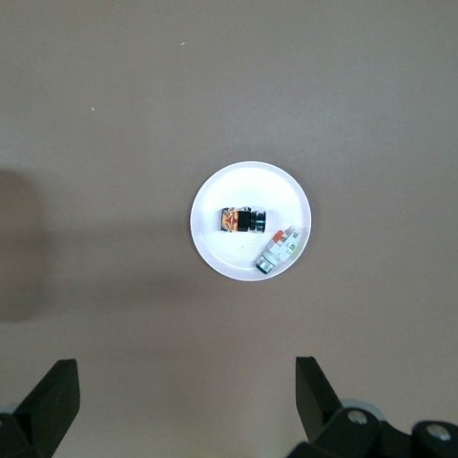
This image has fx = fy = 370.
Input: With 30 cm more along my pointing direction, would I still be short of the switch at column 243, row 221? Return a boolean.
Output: True
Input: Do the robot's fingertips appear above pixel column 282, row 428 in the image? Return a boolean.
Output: True
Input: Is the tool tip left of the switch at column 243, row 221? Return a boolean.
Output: True
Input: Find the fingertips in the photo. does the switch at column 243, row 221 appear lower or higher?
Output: Higher
